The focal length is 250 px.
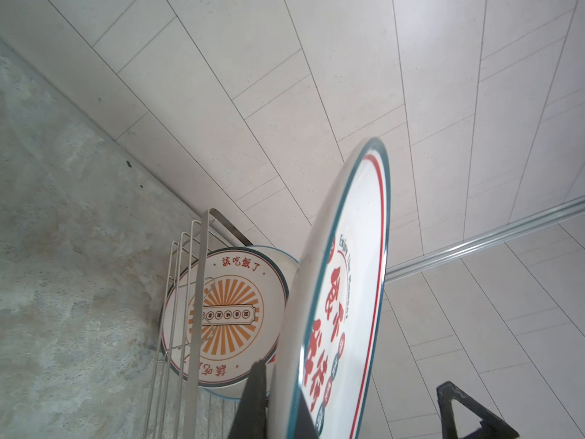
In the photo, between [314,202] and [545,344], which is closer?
[314,202]

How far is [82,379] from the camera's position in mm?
215

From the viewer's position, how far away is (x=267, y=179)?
0.546 m

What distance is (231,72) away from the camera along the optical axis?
0.389 m

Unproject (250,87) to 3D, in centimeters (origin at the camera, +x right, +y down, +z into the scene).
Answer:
(-7.3, -20.2, 41.2)

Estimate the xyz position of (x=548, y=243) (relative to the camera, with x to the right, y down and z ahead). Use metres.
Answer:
(0.738, 0.069, 0.796)

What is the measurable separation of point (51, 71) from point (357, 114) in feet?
1.609

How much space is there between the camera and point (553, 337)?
68.4 cm

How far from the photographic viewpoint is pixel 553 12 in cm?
43.5

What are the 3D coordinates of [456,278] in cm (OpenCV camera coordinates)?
(51.8, 17.9, 83.5)

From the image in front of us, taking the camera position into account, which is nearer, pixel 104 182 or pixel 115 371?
pixel 115 371

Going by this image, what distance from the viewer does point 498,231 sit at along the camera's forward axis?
32.92 inches

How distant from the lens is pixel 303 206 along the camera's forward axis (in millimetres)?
624

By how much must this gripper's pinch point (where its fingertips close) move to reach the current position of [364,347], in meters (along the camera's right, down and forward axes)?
(0.071, 0.047, 0.123)

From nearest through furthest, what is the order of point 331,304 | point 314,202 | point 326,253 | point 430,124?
1. point 326,253
2. point 331,304
3. point 430,124
4. point 314,202

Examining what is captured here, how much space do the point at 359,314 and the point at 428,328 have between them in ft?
2.357

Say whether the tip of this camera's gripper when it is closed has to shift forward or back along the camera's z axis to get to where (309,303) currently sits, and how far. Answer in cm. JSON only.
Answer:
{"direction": "back", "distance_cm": 2.3}

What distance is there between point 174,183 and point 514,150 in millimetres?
759

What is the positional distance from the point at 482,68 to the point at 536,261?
606 mm

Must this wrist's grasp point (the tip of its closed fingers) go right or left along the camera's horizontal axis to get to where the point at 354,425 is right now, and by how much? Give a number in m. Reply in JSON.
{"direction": "right", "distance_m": 0.057}

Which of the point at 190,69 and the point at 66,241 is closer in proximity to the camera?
the point at 66,241

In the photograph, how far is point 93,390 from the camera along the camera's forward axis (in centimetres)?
21.9

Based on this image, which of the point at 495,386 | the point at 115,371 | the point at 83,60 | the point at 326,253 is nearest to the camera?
the point at 326,253

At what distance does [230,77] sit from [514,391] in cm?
93.3

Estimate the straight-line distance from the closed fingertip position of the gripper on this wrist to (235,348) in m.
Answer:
0.234

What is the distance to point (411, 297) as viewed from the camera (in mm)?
853

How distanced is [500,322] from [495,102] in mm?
559
